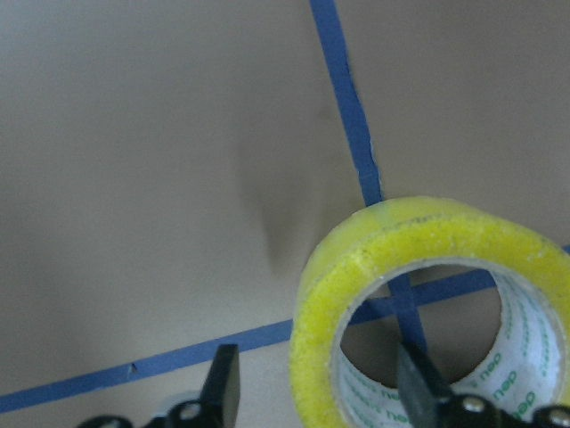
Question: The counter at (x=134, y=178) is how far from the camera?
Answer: about 0.189 m

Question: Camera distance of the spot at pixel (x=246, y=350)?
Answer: about 0.199 m

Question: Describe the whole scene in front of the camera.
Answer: A roll of clear, yellowish packing tape lies on a plain grey-beige surface, with green printing on the inside of its white core. Blue lines cross on the surface beneath it. The dark fingers of a gripper show at the bottom edge of the view.

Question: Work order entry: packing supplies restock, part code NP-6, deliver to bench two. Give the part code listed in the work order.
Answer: NP-6

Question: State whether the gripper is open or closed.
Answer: It is open.

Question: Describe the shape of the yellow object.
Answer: It is a round, hollow ring, like a short cylinder with a wide hole through it.

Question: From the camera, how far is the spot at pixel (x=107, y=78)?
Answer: about 0.183 m

